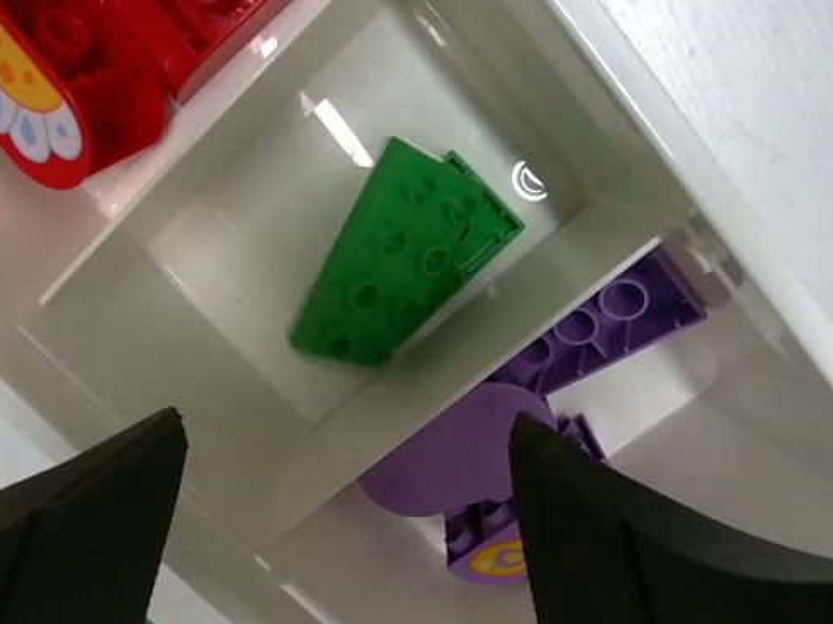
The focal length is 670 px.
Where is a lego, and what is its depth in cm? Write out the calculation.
Location: (427, 225)
Endpoints: (361, 365), (464, 165)
Apparent size = √((464 − 361)² + (365 − 165)²) = 225 px
Physical size ≈ 6.9 cm
Distance from the camera = focal length × physical size ÷ apparent size = 670 × 6.9 ÷ 225 = 20.5 cm
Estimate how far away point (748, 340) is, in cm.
16.2
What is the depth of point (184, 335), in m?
0.216
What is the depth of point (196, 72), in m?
0.188
